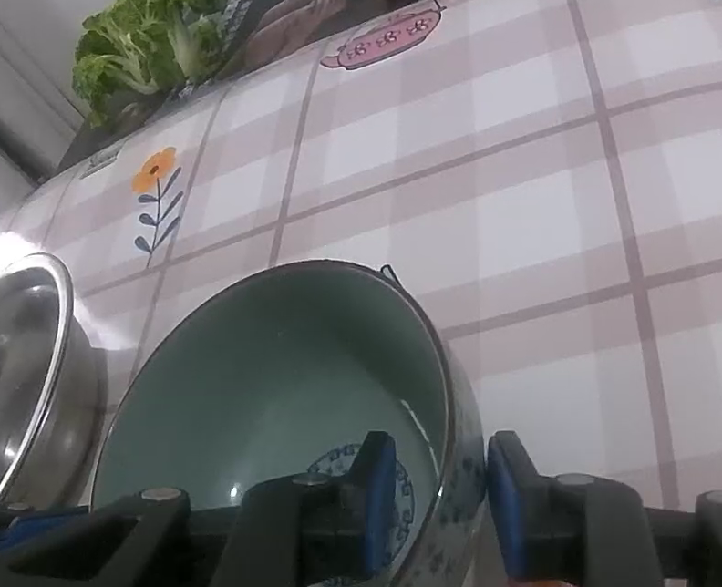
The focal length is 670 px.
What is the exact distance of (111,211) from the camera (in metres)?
0.409

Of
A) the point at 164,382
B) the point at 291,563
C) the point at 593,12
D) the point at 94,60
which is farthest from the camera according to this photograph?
the point at 94,60

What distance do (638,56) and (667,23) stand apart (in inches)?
0.97

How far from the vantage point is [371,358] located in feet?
0.619

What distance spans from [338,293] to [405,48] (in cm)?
20.3

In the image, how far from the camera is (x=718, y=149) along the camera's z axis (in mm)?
208

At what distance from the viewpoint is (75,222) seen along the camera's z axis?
43.2 centimetres

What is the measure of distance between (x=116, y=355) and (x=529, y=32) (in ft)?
0.812

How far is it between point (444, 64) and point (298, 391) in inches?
7.36

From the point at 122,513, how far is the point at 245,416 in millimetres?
113

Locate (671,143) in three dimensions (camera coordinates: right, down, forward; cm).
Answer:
(10.7, -5.3, 22.0)

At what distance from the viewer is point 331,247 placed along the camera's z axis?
0.920ft

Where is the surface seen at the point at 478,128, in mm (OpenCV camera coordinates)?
(47, -68, 276)

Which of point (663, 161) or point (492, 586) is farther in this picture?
point (663, 161)

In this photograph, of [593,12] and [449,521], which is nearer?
[449,521]

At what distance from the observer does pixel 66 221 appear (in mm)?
442

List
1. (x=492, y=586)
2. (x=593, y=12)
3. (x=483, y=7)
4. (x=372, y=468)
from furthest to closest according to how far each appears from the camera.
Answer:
(x=483, y=7) → (x=593, y=12) → (x=492, y=586) → (x=372, y=468)

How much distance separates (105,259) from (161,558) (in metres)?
0.330

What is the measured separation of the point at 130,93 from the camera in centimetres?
62.3

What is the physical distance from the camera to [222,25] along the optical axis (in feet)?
1.976

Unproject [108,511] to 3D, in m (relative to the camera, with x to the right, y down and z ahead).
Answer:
(-0.036, 0.030, 0.089)

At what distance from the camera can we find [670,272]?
0.193 meters

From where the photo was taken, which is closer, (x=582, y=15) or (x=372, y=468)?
(x=372, y=468)
